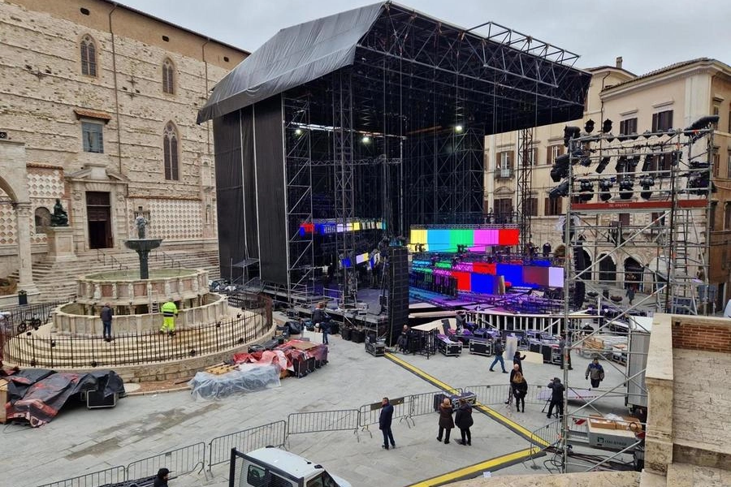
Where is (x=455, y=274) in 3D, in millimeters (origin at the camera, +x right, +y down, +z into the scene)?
(5015, 1747, 24828)

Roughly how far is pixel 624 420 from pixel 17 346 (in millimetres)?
17609

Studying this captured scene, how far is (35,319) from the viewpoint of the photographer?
1861 cm

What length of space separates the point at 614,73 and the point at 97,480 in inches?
1514

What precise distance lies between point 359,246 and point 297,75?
11729 millimetres

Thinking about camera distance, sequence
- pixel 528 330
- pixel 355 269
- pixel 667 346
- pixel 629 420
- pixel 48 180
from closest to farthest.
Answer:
pixel 667 346, pixel 629 420, pixel 528 330, pixel 355 269, pixel 48 180

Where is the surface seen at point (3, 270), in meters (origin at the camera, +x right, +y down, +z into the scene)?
(-20.78, 1.56, 25.52)

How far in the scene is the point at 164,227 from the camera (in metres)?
34.2

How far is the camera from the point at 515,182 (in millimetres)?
38312

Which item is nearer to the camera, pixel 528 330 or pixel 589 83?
pixel 528 330

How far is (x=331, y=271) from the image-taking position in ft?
99.2

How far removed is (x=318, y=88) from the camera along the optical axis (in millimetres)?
25219

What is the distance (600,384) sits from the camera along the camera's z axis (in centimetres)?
1390

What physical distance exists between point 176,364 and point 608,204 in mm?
12963

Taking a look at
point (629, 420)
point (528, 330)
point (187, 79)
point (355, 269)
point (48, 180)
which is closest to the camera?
point (629, 420)

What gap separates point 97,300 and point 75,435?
7.13 m

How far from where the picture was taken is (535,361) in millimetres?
16344

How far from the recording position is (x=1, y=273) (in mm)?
25453

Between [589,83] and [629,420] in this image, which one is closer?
[629,420]

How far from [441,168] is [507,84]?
30.0ft

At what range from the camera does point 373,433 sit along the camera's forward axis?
1059cm

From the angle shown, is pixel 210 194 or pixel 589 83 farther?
pixel 210 194

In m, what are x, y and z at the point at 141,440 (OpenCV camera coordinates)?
(-5.06, 4.45, 10.05)
